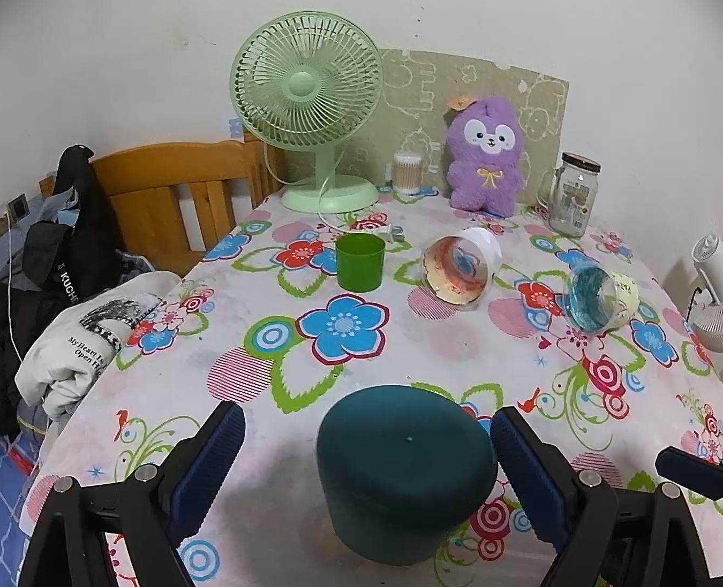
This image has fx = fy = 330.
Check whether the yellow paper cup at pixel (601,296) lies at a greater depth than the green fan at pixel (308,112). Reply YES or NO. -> NO
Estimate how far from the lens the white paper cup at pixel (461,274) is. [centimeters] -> 36.8 centimeters or so.
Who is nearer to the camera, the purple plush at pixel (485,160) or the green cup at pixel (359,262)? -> The green cup, by the look of it.
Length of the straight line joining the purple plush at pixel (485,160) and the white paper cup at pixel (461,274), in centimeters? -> The distance is about 25.5 centimeters.
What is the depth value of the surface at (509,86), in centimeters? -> Close to 48.6 centimeters.
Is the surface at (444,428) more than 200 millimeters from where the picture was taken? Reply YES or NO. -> NO
